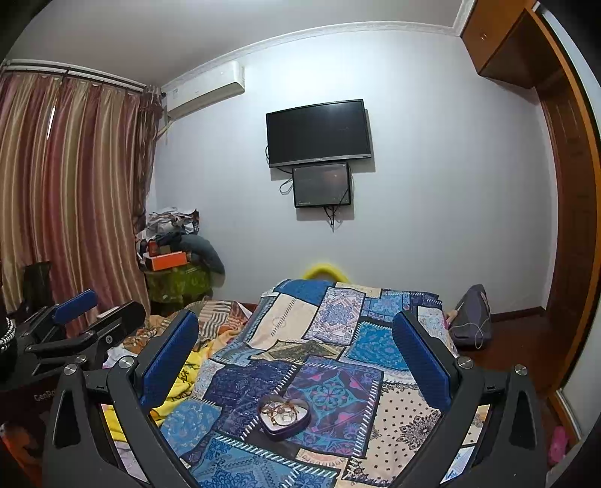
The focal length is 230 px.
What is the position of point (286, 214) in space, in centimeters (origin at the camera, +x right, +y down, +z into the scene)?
(-5.1, -25.9, 173.8)

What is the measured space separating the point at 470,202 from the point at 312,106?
1338mm

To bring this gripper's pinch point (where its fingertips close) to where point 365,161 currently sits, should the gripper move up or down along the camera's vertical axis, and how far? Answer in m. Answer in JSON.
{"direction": "up", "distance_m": 0.646}

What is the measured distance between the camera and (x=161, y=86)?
6.098 ft

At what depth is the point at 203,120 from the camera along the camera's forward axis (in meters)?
1.83

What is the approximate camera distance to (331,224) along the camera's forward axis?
1.65m

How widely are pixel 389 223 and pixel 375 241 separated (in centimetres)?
16.2

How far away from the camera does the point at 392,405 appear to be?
363 mm

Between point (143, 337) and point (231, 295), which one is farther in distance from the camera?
point (231, 295)

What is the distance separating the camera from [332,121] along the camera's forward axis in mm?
1428

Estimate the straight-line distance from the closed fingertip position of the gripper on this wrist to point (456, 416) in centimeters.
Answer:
10.0

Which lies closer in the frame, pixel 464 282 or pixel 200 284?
pixel 464 282

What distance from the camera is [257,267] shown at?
1894 mm

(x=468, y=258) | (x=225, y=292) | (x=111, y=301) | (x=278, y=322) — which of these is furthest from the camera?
(x=225, y=292)

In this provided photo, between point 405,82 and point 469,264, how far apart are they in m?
1.44

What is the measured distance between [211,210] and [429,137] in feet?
6.10

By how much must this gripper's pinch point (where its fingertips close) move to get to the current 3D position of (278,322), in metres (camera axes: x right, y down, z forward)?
(-0.053, 0.239, 0.704)

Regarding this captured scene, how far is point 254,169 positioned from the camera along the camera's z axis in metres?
1.75

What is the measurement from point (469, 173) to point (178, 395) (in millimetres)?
1996

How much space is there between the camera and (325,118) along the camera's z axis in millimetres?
1441

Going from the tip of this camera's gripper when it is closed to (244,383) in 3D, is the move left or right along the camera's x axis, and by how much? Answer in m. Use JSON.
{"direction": "left", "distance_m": 0.114}

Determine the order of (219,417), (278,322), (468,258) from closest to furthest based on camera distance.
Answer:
(219,417) < (278,322) < (468,258)

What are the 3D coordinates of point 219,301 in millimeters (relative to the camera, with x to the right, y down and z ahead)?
(-431, 314, 1305)

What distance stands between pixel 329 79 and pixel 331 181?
2.790 feet

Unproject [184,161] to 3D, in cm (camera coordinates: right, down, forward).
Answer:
(-104.5, -84.1, 195.9)

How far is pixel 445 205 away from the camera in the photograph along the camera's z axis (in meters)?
1.35
